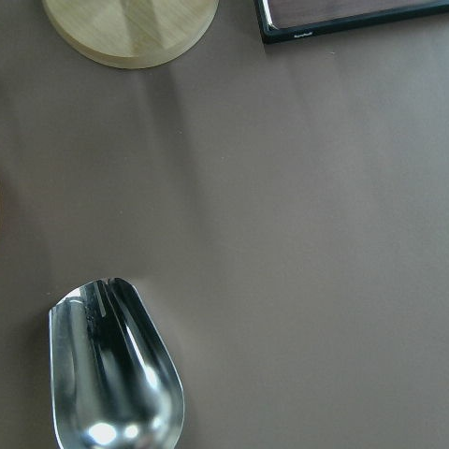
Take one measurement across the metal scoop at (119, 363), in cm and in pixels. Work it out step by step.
True span ≈ 9.2 cm
Opposite edges: (50, 366), (172, 362)
Span in pixels = √((172 - 50)² + (366 - 362)²) = 122 px
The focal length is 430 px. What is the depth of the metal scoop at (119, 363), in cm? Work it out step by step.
Depth = focal length · true span / span in pixels = 430 · 9.2 / 122 = 32.4 cm
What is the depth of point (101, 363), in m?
0.33
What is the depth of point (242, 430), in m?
0.36
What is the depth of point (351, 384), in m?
0.36
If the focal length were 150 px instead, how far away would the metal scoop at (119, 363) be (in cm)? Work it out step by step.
Depth = focal length · true span / span in pixels = 150 · 9.2 / 122 = 11.3 cm
